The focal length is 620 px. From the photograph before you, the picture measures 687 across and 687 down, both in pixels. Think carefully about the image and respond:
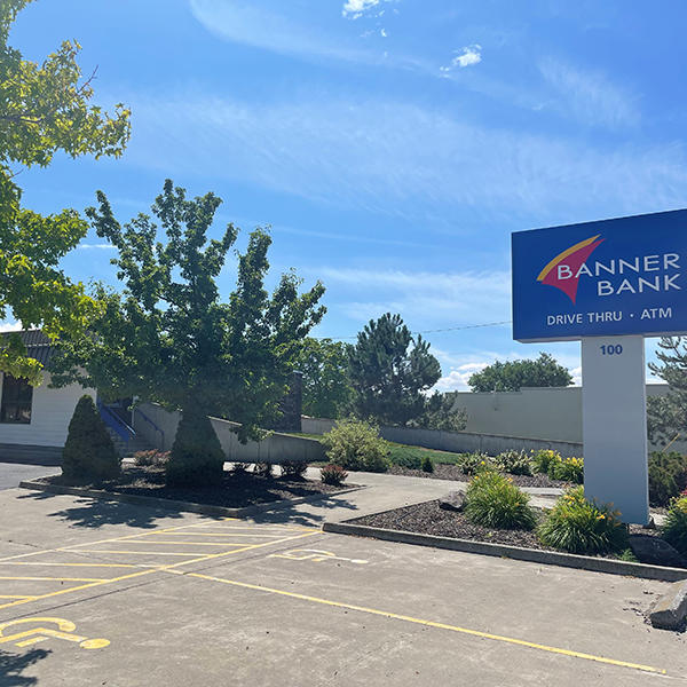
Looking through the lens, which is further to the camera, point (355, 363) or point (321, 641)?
point (355, 363)

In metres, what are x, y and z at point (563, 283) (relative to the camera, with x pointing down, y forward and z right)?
(-1.24, 12.92, 4.56)

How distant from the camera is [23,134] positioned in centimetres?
695

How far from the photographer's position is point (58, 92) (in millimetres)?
7230

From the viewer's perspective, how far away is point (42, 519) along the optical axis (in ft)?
41.5

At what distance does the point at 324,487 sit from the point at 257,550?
23.7ft

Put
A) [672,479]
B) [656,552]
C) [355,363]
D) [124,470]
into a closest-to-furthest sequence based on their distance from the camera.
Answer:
[656,552], [672,479], [124,470], [355,363]

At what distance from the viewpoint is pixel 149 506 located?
14234 millimetres

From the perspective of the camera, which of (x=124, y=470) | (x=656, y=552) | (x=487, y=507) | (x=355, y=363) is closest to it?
(x=656, y=552)

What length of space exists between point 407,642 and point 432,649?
0.28 metres

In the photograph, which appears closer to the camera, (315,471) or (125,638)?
(125,638)

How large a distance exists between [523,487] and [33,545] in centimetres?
1470

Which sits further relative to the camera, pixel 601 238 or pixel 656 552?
pixel 601 238

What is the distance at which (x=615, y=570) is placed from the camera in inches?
361

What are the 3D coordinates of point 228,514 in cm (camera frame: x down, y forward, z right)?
(365, 1330, -245)

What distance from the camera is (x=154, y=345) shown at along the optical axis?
49.9 ft

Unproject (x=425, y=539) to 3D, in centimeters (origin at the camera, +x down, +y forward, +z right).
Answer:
(342, 1088, 143)

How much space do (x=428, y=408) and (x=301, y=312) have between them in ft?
84.2

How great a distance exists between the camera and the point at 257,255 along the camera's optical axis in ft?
53.8

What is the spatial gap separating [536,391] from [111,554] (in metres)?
40.9

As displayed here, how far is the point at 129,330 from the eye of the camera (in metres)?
15.1

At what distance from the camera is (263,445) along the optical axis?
2464cm

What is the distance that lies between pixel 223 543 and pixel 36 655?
5.21 m
